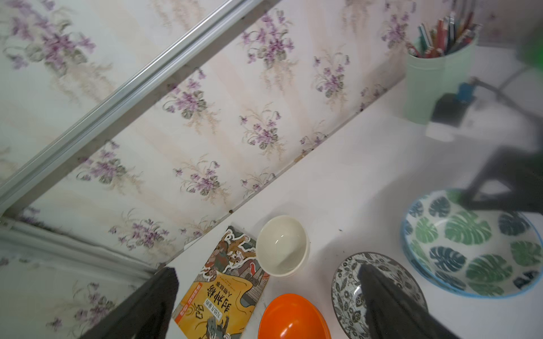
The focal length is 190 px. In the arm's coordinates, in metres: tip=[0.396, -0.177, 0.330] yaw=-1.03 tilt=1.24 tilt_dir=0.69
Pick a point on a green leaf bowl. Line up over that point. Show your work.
Green leaf bowl: pixel (476, 252)
Where the gripper would land: (342, 325)
Gap right in the image ≈ 0.192 m
Gap up in the image ≈ 0.065 m
Image right, in the arm's axes = (cos(yaw), sin(yaw)) = (cos(-1.03), sin(-1.03)) = (0.515, -0.857)
Image up, in the arm's axes = (-sin(yaw), cos(yaw)) = (0.857, 0.515)
Move = gap right × image right + gap up × image up = 0.192 × (0.515, -0.857) + 0.065 × (0.857, 0.515) = (0.155, -0.131) m
Target = tip + move = (0.396, -0.177) + (0.155, -0.131) = (0.551, -0.308) m
Length of the move = √(0.155² + (-0.131)²) = 0.203 m
Lined up before moving (within 0.02 m)? 0.203 ≥ 0.02, so no
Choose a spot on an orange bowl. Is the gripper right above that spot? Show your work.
Orange bowl: pixel (293, 319)
Where the gripper would land: (342, 325)
Gap right in the image ≈ -0.083 m
Gap up in the image ≈ 0.013 m
Image right, in the arm's axes = (cos(yaw), sin(yaw)) = (cos(-1.03), sin(-1.03)) = (0.515, -0.857)
Image up, in the arm's axes = (-sin(yaw), cos(yaw)) = (0.857, 0.515)
Move = gap right × image right + gap up × image up = -0.083 × (0.515, -0.857) + 0.013 × (0.857, 0.515) = (-0.032, 0.078) m
Target = tip + move = (0.396, -0.177) + (-0.032, 0.078) = (0.364, -0.099) m
Length of the move = √((-0.032)² + 0.078²) = 0.084 m
Lined up (within 0.02 m)? 0.084 ≥ 0.02, so no
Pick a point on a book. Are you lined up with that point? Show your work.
Book: pixel (213, 311)
Where the gripper would land: (342, 325)
Gap right in the image ≈ -0.276 m
Gap up in the image ≈ 0.039 m
Image right, in the arm's axes = (cos(yaw), sin(yaw)) = (cos(-1.03), sin(-1.03)) = (0.515, -0.857)
Image up, in the arm's axes = (-sin(yaw), cos(yaw)) = (0.857, 0.515)
Move = gap right × image right + gap up × image up = -0.276 × (0.515, -0.857) + 0.039 × (0.857, 0.515) = (-0.109, 0.257) m
Target = tip + move = (0.396, -0.177) + (-0.109, 0.257) = (0.287, 0.080) m
Length of the move = √((-0.109)² + 0.257²) = 0.279 m
Lined up (within 0.02 m)? 0.279 ≥ 0.02, so no
